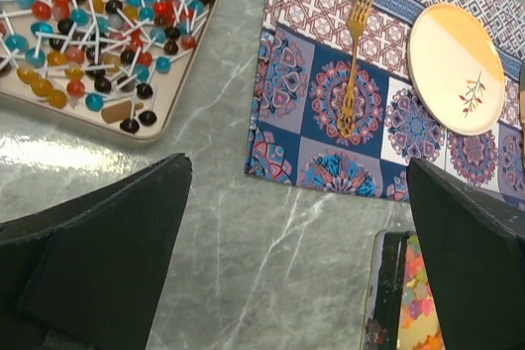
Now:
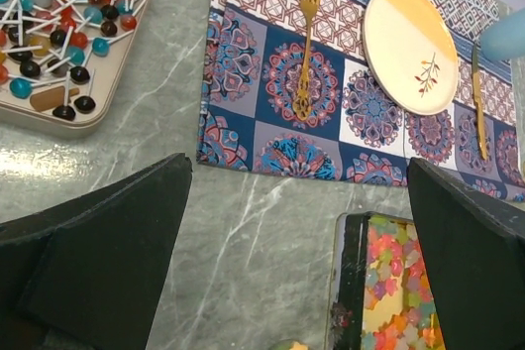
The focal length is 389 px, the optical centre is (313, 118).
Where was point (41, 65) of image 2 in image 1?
[111, 82]
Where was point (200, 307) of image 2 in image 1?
[242, 313]
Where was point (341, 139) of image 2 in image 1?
[382, 157]
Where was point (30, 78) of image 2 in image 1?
[102, 93]
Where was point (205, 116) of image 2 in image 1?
[254, 131]
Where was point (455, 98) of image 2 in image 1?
[500, 118]
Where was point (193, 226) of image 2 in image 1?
[239, 235]
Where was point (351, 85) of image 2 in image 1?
[394, 104]
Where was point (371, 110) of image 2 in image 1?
[414, 129]
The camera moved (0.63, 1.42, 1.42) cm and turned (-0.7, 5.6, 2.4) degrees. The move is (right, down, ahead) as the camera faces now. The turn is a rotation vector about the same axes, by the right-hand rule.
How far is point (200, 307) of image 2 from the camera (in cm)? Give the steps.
Match in image 1: (242, 313)
Lens distortion: small
Corrected for the turn = (242, 313) rotated by (0.7, -5.6, -2.4) degrees = (211, 315)
Parallax in x = 211 − 200 = 11 px
Pixels from centre = 211 − 313 = -102 px
Depth = (focal length × move right − pixels from centre × move ahead) / parallax = (389 × 0.63 − (-102) × 1.42) / 11 = (245.07 − (-144.84)) / 11 = 389.91 / 11 = 35.4 cm
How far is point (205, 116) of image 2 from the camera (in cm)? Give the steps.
Match in image 1: (254, 131)
Lens distortion: small
Corrected for the turn = (254, 131) rotated by (0.7, -5.6, -2.4) degrees = (215, 130)
Parallax in y = 130 − 116 = 14 px
Pixels from centre = 130 − 118 = 12 px
Depth = (focal length × move down − pixels from centre × move ahead) / parallax = (389 × 1.42 − 12 × 1.42) / 14 = (552.38 − 17.04) / 14 = 535.34 / 14 = 38.2 cm
